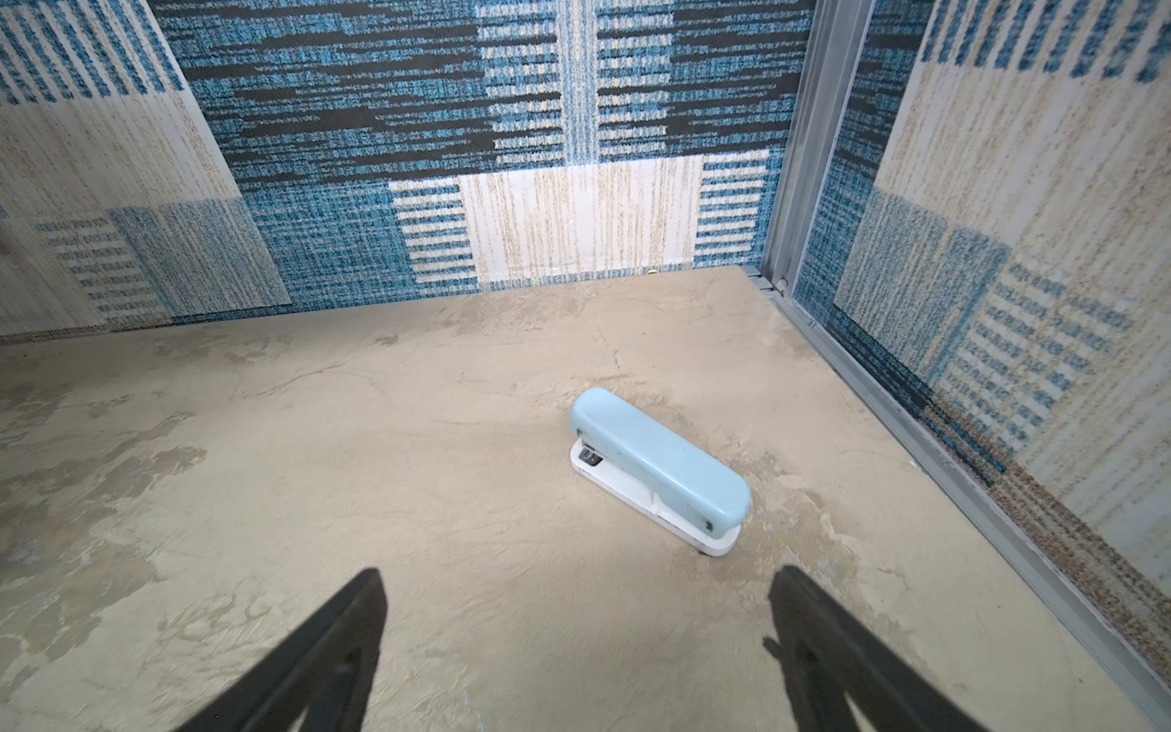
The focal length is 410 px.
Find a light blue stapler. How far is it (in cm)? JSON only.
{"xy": [628, 453], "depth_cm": 21.9}
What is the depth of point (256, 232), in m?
0.423
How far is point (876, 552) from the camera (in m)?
0.217
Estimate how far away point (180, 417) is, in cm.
32.0
